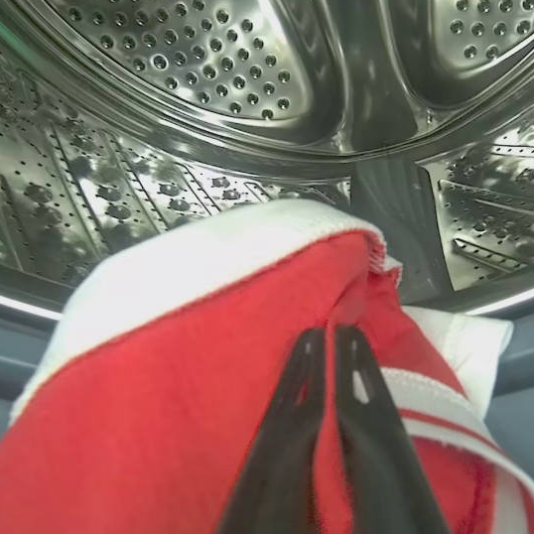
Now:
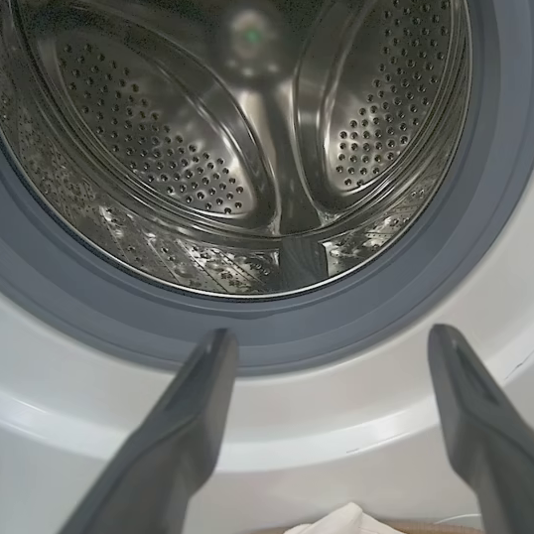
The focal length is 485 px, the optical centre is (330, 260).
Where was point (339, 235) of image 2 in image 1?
[455, 150]
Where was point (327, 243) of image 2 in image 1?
[432, 166]
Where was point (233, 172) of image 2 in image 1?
[272, 46]
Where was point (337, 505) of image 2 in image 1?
out of view
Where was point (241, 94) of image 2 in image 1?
out of view
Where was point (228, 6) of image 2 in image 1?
out of view
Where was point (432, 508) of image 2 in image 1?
out of view
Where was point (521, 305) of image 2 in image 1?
out of view
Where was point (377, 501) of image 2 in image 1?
out of view
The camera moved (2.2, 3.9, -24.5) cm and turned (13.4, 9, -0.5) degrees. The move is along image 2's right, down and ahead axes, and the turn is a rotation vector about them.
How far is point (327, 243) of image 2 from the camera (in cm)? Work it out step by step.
In image 1: (432, 166)
Lens distortion: small
Without the rotation = (432, 166) rotated by (-13.4, -9, 0.5) degrees = (353, 282)
Shift in y = 282 − 243 = 39 px
Pixels from centre = 282 − 260 = 22 px
Depth = (focal length × move down − pixels from centre × move ahead) / shift = (485 × 3.9 − 22 × (-24.5)) / 39 = (1891.5 − (-539)) / 39 = 2430.5 / 39 = 62.3 cm
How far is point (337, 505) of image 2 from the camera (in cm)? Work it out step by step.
In image 1: out of view, so can't triangulate
Depth by eye ≈ 40.7 cm
